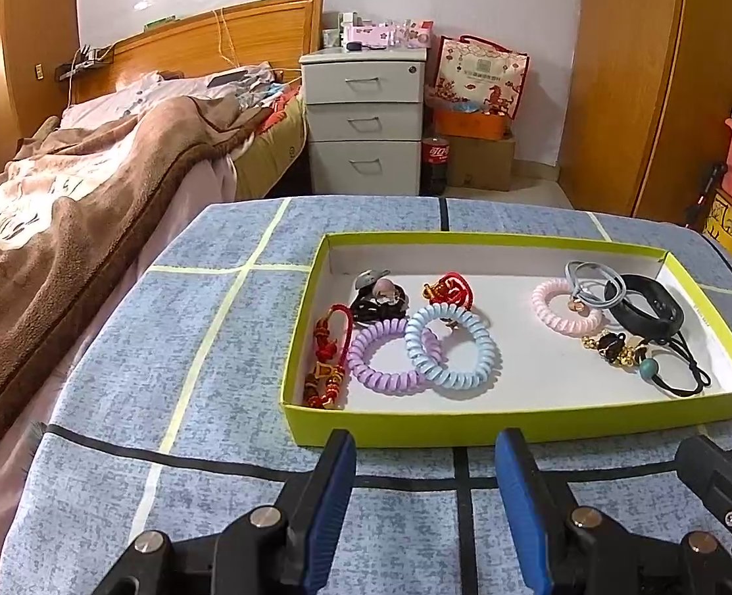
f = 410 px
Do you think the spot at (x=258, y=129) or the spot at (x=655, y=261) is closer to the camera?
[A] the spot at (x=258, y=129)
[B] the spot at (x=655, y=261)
[B] the spot at (x=655, y=261)
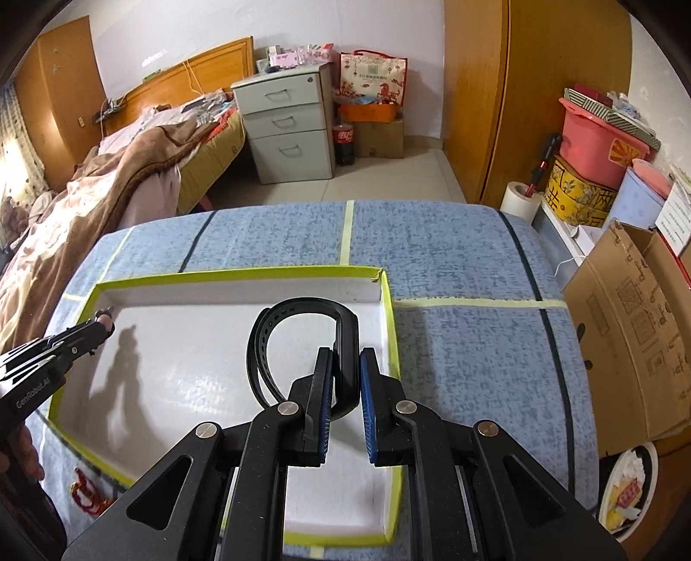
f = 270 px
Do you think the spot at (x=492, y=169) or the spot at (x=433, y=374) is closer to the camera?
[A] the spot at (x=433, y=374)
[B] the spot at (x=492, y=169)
[A] the spot at (x=433, y=374)
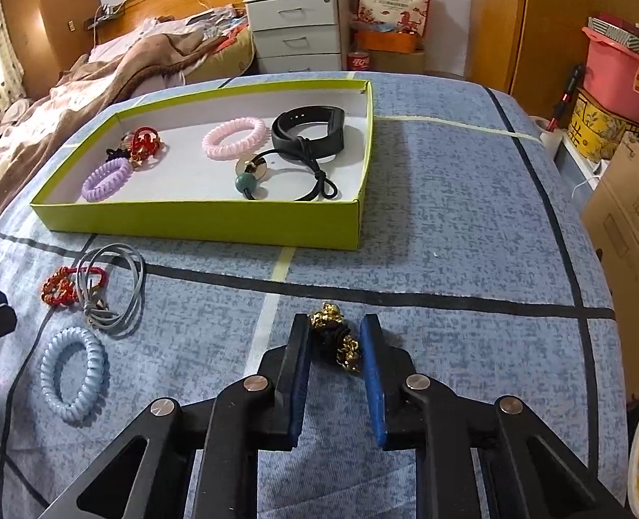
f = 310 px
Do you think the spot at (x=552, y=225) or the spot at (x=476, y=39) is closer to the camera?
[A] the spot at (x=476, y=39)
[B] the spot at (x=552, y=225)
[B] the spot at (x=552, y=225)
